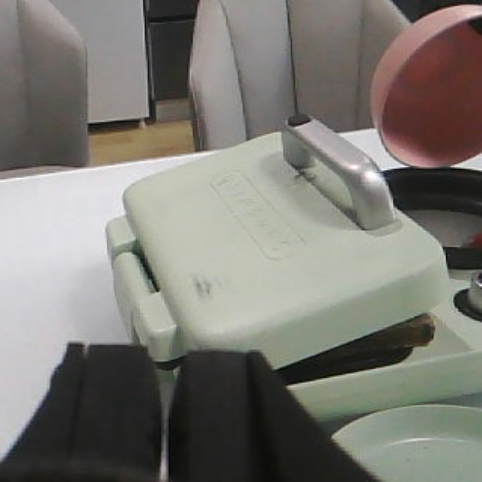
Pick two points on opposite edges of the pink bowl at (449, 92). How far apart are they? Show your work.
Actual size ~ 12.5 cm
Opposite edges: (448, 8), (456, 162)
Apparent size = sqrt((456 - 448)**2 + (162 - 8)**2) = 154 px
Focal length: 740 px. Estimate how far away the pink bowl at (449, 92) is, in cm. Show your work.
Distance = focal length * actual size / apparent size = 740 * 12.5 / 154 = 60.1 cm
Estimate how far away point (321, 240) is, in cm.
46.7
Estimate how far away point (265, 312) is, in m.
0.424
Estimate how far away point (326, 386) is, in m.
0.440
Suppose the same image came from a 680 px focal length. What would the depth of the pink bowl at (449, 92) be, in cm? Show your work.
Distance = focal length * actual size / apparent size = 680 * 12.5 / 154 = 55.2 cm
